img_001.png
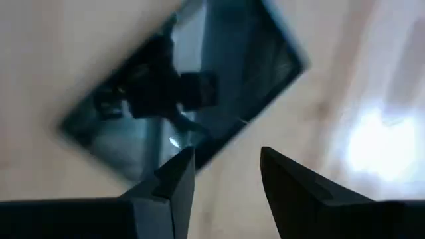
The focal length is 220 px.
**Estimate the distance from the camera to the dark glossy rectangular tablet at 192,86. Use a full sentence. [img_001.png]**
The dark glossy rectangular tablet at 192,86 is at a depth of 17.7 centimetres.

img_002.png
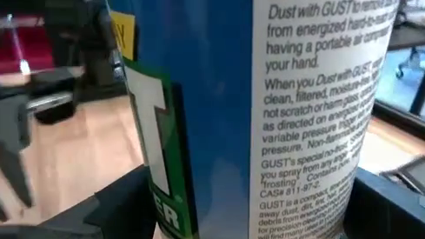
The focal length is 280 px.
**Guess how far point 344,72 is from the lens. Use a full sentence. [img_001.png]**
Point 344,72 sits 21.1 centimetres from the camera.

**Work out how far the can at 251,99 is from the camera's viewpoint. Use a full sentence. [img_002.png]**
The can at 251,99 is at a depth of 5.0 centimetres.

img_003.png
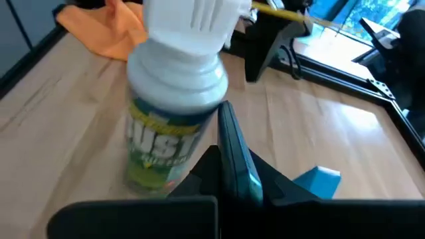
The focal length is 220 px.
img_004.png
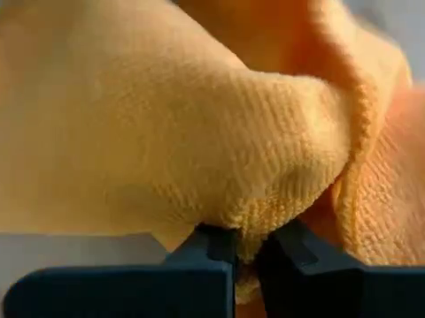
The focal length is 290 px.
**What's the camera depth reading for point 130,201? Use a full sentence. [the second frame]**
Relative to the camera, point 130,201 sits at a depth of 7.6 centimetres.

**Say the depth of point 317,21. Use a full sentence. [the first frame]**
Point 317,21 has a depth from the camera of 18.9 centimetres.

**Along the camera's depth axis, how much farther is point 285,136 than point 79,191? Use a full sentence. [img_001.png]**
From the camera, point 285,136 is more distant than point 79,191 by 3.6 centimetres.

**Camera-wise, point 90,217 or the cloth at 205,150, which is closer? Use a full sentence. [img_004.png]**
Between point 90,217 and the cloth at 205,150, the one that comes first in depth is the cloth at 205,150.

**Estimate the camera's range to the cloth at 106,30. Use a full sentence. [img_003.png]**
From where the picture was taken, the cloth at 106,30 is about 35.2 centimetres away.

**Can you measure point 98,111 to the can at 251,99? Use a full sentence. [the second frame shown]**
The actual distance between point 98,111 and the can at 251,99 is close to 45.1 centimetres.

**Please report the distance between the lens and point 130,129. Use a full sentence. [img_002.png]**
Point 130,129 has a depth from the camera of 41.1 centimetres.

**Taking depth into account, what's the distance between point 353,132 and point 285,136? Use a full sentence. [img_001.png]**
The distance of point 353,132 from point 285,136 is about 8.6 centimetres.

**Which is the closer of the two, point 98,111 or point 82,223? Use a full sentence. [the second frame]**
Out of point 98,111 and point 82,223, closest to the camera is point 82,223.

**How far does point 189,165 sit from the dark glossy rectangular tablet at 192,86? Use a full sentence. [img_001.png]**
The distance from the dark glossy rectangular tablet at 192,86 to point 189,165 is 10.3 centimetres.

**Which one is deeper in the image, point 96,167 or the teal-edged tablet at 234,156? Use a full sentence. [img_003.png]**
Of the teal-edged tablet at 234,156 and point 96,167, the camera is farther from point 96,167.

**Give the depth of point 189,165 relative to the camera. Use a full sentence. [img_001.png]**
The scene depth at point 189,165 is 8.5 centimetres.

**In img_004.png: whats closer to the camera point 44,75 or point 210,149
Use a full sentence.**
Looking at point 44,75 and point 210,149, the camera sits closer to point 210,149.

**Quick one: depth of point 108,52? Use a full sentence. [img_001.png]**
The photo places point 108,52 at a depth of 15.5 centimetres.

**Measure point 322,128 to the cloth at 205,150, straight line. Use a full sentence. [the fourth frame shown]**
The direct distance between point 322,128 and the cloth at 205,150 works out to 3.0 centimetres.

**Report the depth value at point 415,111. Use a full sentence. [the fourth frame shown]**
From where the picture was taken, point 415,111 is about 9.3 centimetres away.

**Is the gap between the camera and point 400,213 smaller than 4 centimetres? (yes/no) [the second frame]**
no

